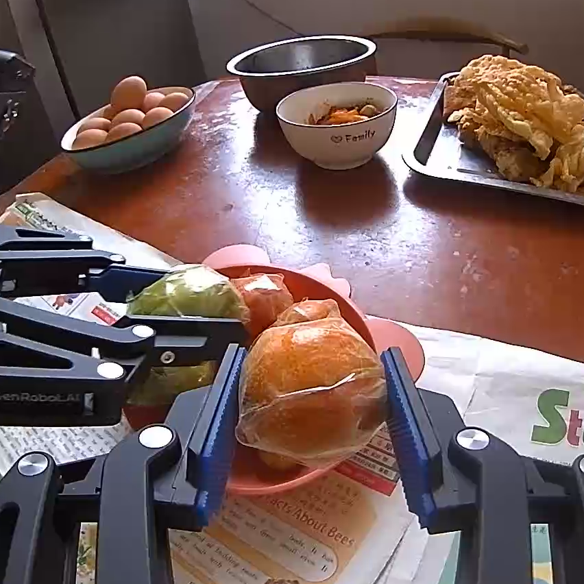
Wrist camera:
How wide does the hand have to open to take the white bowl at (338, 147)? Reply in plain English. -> The real-world width of the white bowl at (338, 147) is close to 9.9 centimetres.
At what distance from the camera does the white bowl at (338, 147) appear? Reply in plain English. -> From where the picture was taken, the white bowl at (338, 147) is about 35.5 centimetres away.
